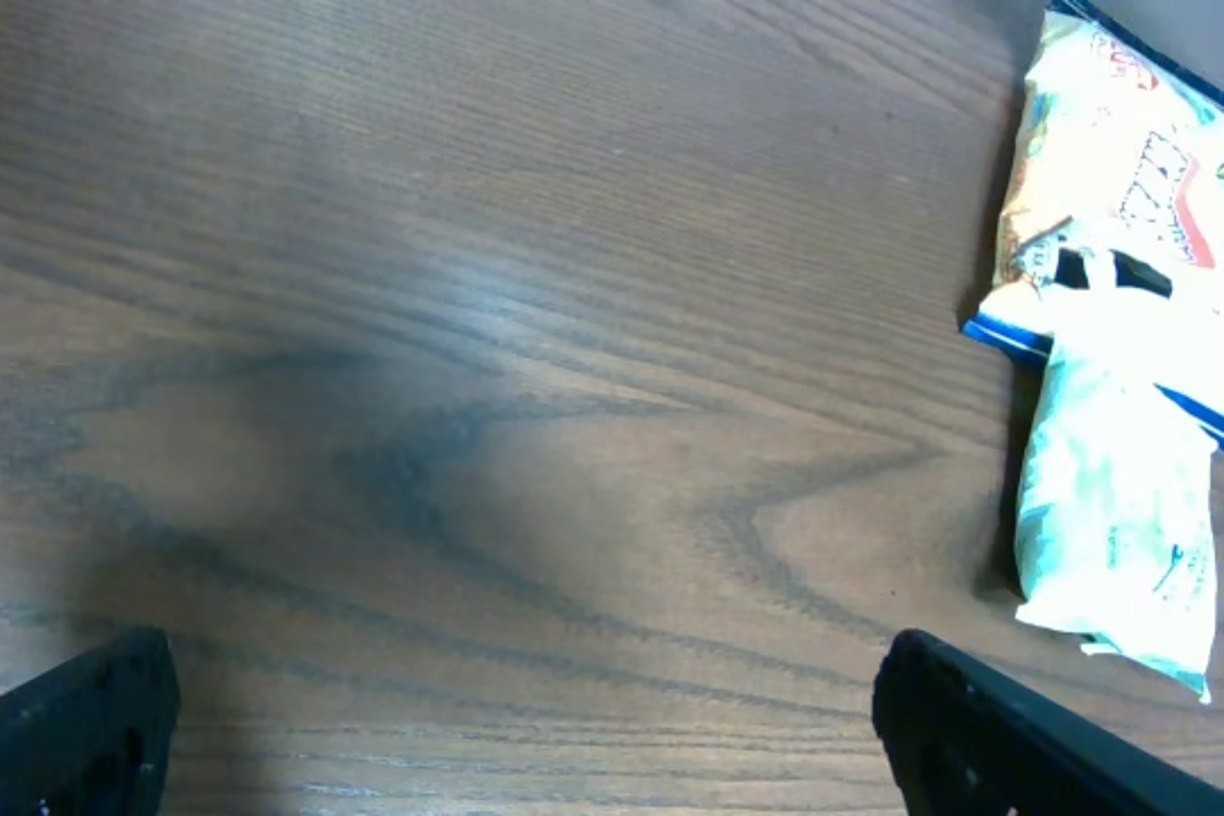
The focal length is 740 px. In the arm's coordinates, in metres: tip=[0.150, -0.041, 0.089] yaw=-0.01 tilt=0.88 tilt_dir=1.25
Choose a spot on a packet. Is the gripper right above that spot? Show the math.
Packet: at (1114, 524)
Going straight down, the gripper lands at: (374, 681)
Offset right in the image ≈ 0.249 m
Offset up in the image ≈ 0.052 m
Image right, in the arm's axes = (cos(yaw), sin(yaw)) = (cos(-0.01), sin(-0.01)) = (1.000, -0.010)
Image up, in the arm's axes = (-sin(yaw), cos(yaw)) = (0.010, 1.000)
Move = offset right × image right + offset up × image up = 0.249 × (1.000, -0.010) + 0.052 × (0.010, 1.000) = (0.250, 0.050) m
Goal = tip + move = (0.150, -0.041) + (0.250, 0.050) = (0.400, 0.009) m
Distance to move = √(0.250² + 0.050²) = 0.255 m
Lined up (within 0.02 m)? 0.255 ≥ 0.02, so no
